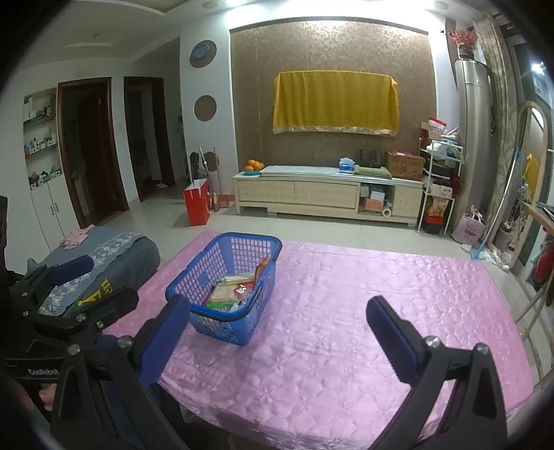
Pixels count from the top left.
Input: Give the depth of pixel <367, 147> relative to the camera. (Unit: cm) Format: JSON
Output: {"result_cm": 169.8}
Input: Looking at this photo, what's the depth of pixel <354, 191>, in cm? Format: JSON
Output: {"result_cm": 161.9}
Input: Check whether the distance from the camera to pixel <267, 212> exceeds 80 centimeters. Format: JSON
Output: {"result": true}
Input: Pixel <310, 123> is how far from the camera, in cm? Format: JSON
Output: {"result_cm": 167.9}
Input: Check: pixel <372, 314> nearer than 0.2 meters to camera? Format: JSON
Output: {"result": true}
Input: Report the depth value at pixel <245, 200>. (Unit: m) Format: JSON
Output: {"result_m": 1.919}
